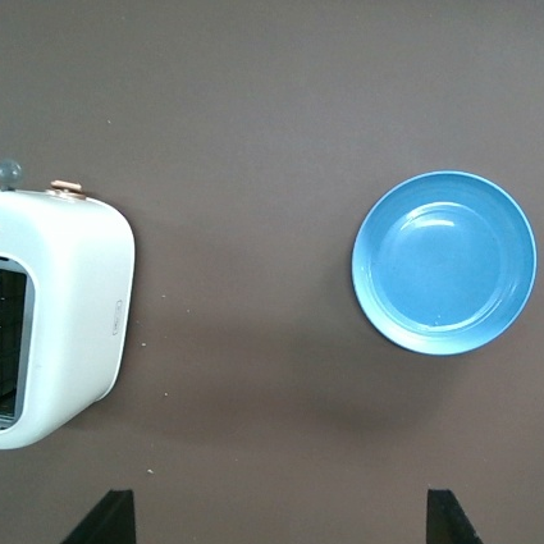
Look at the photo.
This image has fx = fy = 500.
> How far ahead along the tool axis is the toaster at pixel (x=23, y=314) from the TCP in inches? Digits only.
9.7
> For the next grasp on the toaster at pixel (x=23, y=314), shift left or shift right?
left
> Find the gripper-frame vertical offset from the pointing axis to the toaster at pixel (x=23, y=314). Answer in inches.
up 1.6
